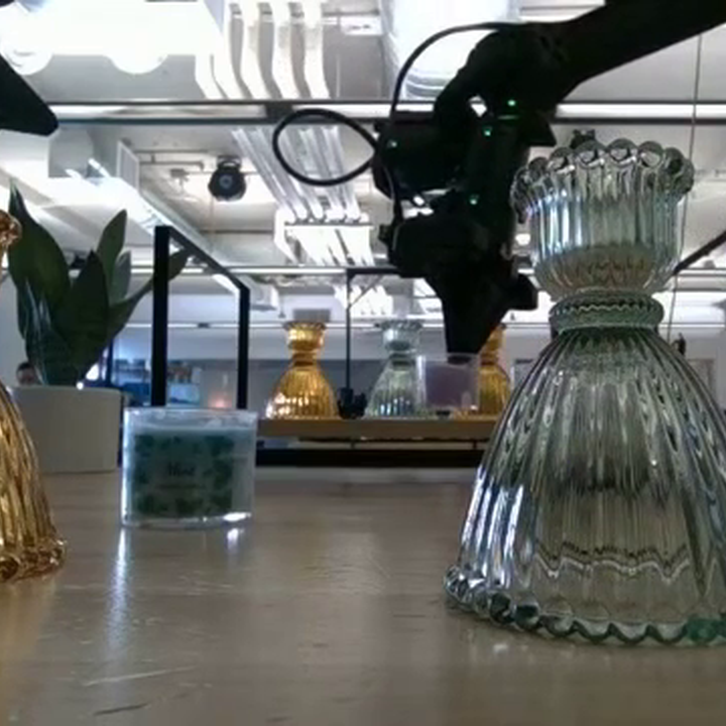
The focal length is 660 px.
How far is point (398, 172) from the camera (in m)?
0.57
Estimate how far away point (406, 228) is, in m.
0.48
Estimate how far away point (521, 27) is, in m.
0.53
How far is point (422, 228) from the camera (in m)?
0.47
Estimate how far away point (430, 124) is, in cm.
57.2
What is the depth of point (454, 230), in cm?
45.9
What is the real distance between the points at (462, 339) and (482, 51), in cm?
23.1
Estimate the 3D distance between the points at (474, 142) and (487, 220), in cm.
6.9
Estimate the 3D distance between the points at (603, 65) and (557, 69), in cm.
4.3
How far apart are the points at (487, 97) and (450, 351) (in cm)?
21.2
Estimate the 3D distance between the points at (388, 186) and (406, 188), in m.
0.02
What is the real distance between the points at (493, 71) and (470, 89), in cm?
2.2
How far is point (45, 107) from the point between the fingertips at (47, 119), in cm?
0.7
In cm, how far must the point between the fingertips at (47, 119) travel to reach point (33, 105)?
1.0
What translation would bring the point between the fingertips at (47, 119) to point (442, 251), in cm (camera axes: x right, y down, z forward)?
22.2, 5.7, 9.5
